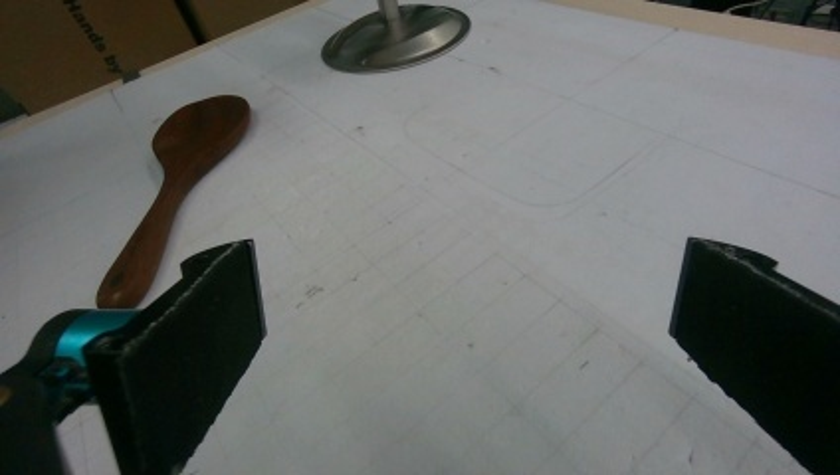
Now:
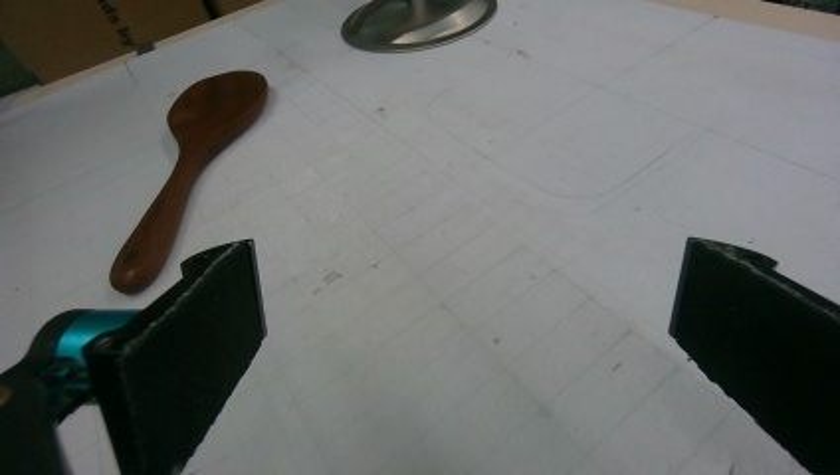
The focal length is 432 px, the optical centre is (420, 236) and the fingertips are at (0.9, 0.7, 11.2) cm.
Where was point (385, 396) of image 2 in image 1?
[365, 403]
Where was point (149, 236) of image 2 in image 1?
[135, 258]
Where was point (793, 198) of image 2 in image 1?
[748, 199]
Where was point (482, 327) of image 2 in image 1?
[457, 333]
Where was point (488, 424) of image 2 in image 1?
[463, 425]
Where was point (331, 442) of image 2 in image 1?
[314, 449]
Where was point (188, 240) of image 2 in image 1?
[174, 261]
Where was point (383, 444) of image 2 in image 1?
[363, 448]
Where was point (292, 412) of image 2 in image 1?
[275, 423]
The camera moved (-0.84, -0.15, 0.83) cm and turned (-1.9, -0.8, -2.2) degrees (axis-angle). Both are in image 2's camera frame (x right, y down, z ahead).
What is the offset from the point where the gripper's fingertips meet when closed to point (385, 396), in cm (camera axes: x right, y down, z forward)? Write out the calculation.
Match in image 1: (365, 403)
Lens distortion: small
With the camera's turn undone = (365, 403) rotated by (1.9, 0.8, 2.2) degrees = (366, 384)
Shift in x = 366 - 385 = -19 px
Pixels from centre = 366 - 420 = -54 px
Depth = (focal length × move right - pixels from centre × move ahead) / shift = (432 × (-0.84) - (-54) × 0.83) / (-19) = (-362.88 - (-44.82)) / (-19) = -318.06 / (-19) = 16.7 cm
Right of the camera = (x - centre x) × depth / focal length = (385 - 420) × 16.7 / 432 = -1.4 cm
Down from the camera = (y - centre y) × depth / focal length = (396 - 236) × 16.7 / 432 = 6.2 cm
Offset = (right, down, depth) - fingertips = (-1.4, 6.2, 16.7) - (0.9, 0.7, 11.2) = (-2.3, 5.5, 5.5) cm
Is that point where the fingertips would close? no
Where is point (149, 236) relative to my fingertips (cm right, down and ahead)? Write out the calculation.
Match in image 1: (135, 258)
Lens distortion: small
With the camera's turn undone = (135, 258) rotated by (1.9, 0.8, 2.2) degrees = (143, 233)
Shift in x = 143 - 149 = -6 px, too small to triangulate
Depth ≈ 22.9 cm
Right of the camera = (x - centre x) × depth / focal length = (149 - 420) × 22.9 / 432 = -14.4 cm
Down from the camera = (y - centre y) × depth / focal length = (236 - 236) × 22.9 / 432 = 0.0 cm
Offset = (right, down, depth) - fingertips = (-14.4, 0.0, 22.9) - (0.9, 0.7, 11.2) = (-15.3, -0.7, 11.7) cm
Is that point where the fingertips would close? no
